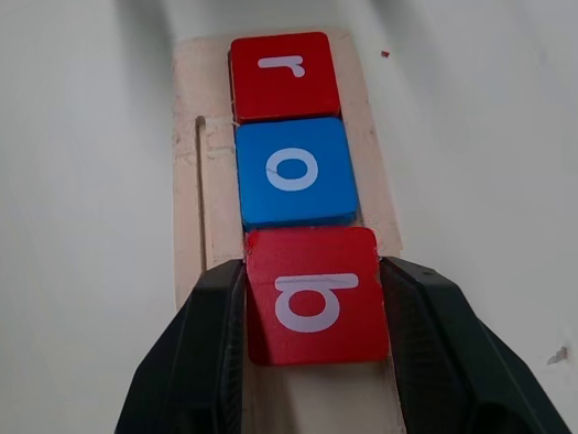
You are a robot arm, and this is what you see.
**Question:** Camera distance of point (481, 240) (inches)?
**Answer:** ~4.6 in.

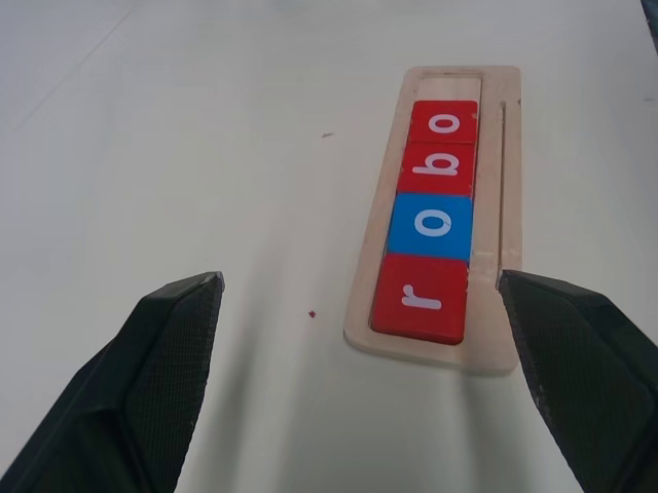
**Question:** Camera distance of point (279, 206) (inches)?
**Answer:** ~7.1 in.

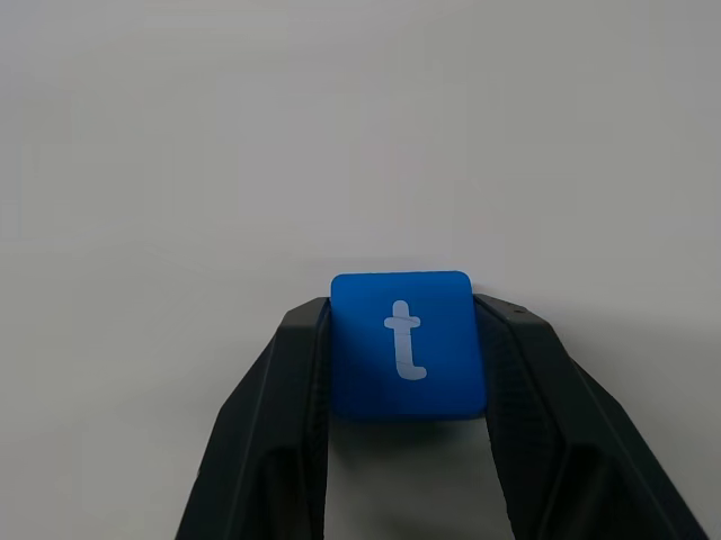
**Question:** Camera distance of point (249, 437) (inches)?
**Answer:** ~2.3 in.

